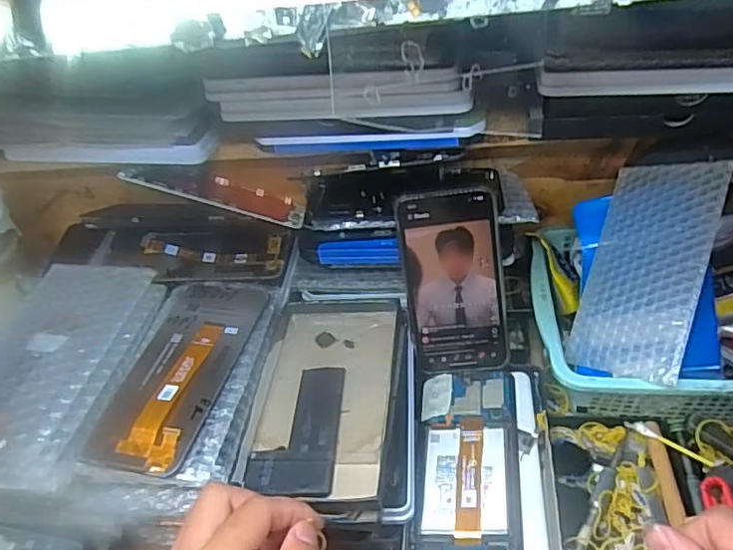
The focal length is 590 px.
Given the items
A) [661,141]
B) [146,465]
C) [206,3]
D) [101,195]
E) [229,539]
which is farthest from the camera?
[101,195]

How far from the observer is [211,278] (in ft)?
1.58

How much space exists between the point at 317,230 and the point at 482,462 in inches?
8.36

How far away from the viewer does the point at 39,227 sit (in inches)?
22.39

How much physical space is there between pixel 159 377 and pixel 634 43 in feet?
1.27

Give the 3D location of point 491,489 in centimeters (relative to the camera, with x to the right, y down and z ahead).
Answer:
(8.5, 14.6, 39.8)

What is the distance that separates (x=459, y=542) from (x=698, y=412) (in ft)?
0.67

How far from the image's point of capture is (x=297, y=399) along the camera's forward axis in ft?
1.41

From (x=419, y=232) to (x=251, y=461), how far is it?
202 mm

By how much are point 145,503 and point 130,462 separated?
0.03 m

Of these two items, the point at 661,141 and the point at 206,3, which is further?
the point at 661,141

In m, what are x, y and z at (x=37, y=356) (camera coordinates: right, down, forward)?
(-0.221, 0.055, 0.405)

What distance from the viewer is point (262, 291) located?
1.534ft

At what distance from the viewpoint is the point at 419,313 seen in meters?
0.47

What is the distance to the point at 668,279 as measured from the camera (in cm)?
41.3

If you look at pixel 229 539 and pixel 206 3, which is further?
pixel 229 539

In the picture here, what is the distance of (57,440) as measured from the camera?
366 mm

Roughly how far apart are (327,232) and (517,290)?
7.76 inches

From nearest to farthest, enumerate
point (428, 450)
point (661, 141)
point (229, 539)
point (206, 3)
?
1. point (206, 3)
2. point (229, 539)
3. point (428, 450)
4. point (661, 141)

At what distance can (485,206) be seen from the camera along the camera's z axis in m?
0.44

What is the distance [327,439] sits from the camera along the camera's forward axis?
0.40 meters

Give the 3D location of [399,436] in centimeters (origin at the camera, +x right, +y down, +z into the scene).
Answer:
(2.3, 11.2, 40.9)

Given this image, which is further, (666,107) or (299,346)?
(299,346)
